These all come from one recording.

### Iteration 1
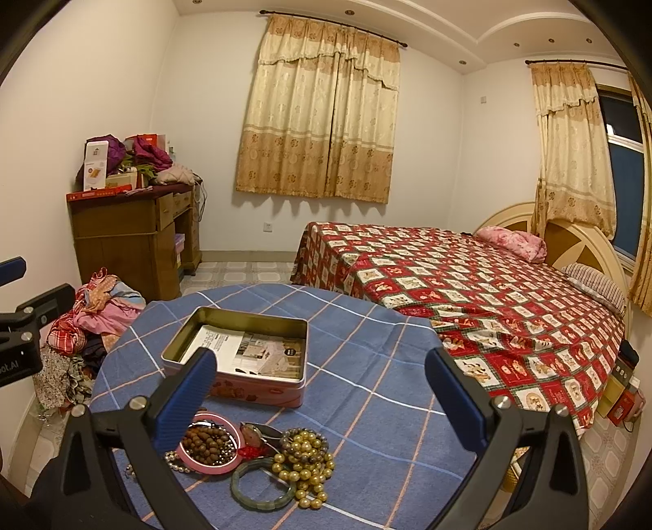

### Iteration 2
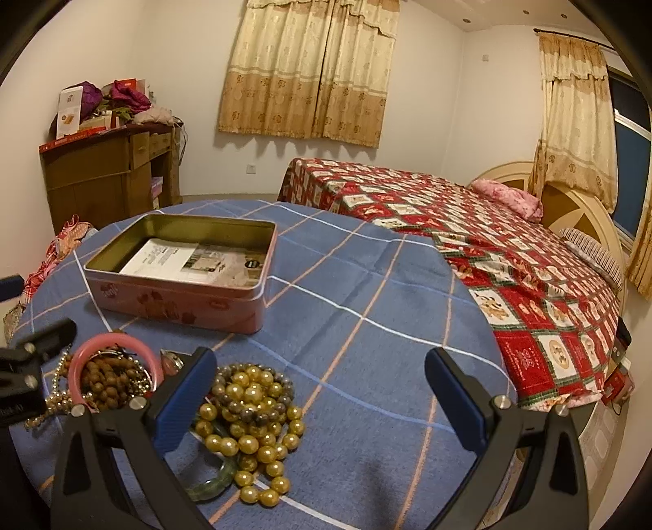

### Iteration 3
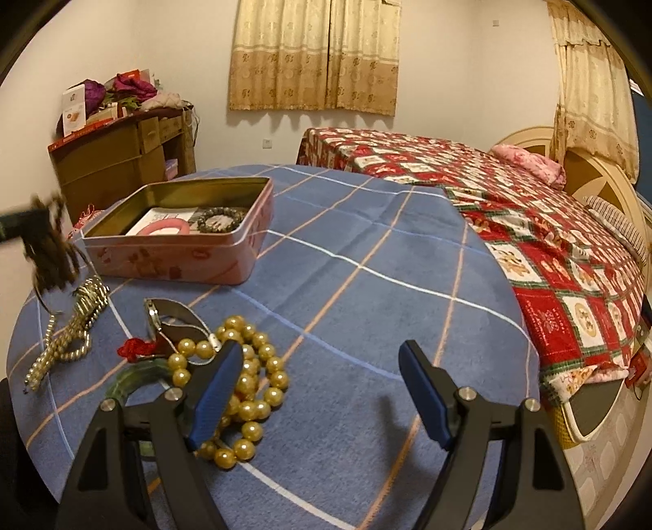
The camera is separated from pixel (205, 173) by 0.43 metres.
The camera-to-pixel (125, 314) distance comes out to 0.17 metres.
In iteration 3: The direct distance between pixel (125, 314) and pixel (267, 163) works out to 2.31 metres.
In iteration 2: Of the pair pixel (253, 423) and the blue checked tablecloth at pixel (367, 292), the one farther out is the blue checked tablecloth at pixel (367, 292).
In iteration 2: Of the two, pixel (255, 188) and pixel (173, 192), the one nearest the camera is pixel (173, 192).
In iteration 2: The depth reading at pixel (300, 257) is 0.35 metres.
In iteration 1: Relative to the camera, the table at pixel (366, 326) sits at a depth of 0.50 metres.
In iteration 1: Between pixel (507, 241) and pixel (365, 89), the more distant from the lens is pixel (365, 89).
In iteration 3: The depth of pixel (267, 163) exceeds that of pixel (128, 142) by 1.39 metres.
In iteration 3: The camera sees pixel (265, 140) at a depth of 2.01 metres.
